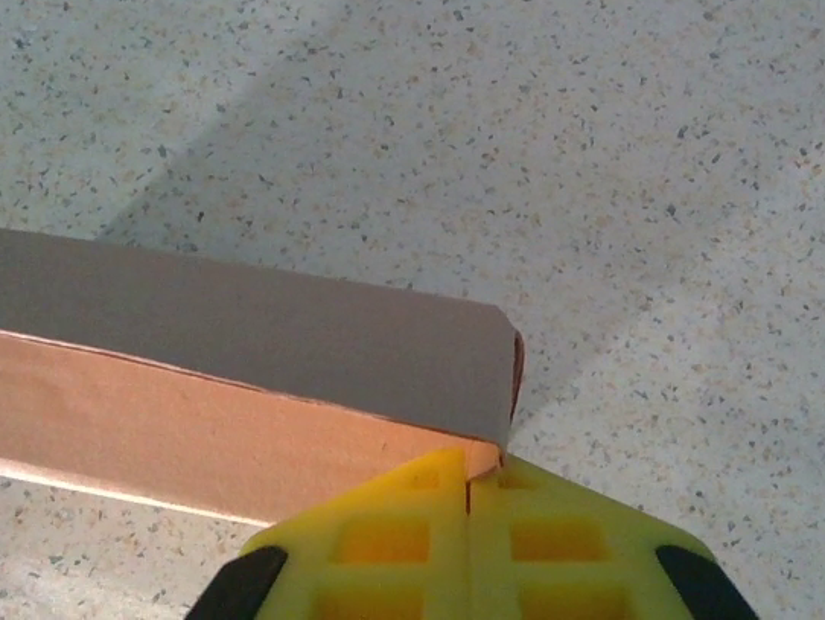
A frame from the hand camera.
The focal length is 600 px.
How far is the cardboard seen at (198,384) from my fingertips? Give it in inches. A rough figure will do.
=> Around 2 inches.
